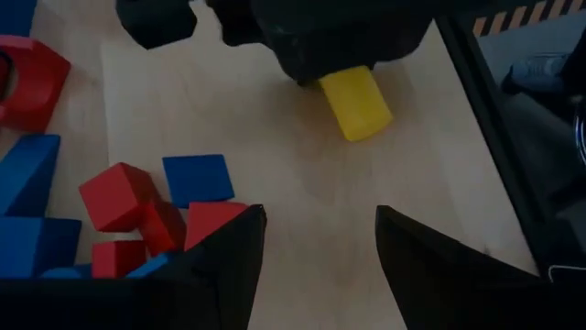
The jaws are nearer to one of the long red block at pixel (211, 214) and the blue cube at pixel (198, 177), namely the long red block.
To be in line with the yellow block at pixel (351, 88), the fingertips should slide 0.9 in to the right.
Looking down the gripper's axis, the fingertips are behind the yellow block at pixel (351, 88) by 3.3 in.
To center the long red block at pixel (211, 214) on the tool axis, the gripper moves 2.2 in to the left and 1.0 in down.
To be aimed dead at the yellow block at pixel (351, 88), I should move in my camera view up.
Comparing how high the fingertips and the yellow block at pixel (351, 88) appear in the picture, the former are lower.
